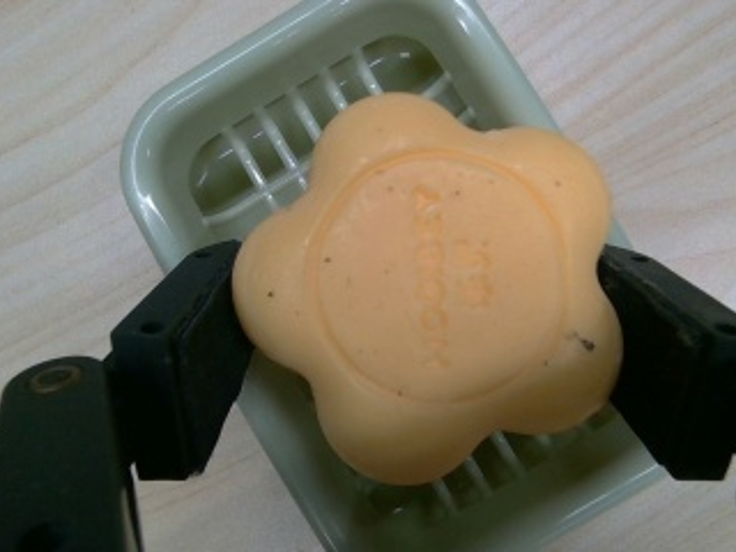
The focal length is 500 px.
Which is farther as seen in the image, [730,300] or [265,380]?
[730,300]

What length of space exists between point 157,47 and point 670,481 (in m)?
0.182

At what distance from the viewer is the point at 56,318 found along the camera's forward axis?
0.141 metres

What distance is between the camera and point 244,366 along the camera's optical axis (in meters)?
0.091

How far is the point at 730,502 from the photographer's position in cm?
12.7

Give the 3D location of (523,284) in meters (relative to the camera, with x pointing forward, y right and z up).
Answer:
(0.073, 0.023, -0.001)

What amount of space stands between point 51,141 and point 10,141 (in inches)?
0.47

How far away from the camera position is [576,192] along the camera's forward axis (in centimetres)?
7.7

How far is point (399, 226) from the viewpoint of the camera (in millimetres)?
74

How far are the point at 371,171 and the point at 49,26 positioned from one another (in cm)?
12.5

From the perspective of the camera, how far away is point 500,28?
0.134m

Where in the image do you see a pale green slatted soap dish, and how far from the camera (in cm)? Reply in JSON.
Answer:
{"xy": [178, 127], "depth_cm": 11.0}

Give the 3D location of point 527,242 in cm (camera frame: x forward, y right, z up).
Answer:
(7.3, 2.4, 0.5)

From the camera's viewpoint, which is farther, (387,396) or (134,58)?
(134,58)

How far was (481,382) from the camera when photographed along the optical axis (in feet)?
0.239

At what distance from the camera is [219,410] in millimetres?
81

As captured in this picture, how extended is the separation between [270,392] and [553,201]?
60 millimetres

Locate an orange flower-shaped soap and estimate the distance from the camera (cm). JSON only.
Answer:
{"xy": [428, 281], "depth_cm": 7.4}

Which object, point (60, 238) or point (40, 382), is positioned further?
point (60, 238)
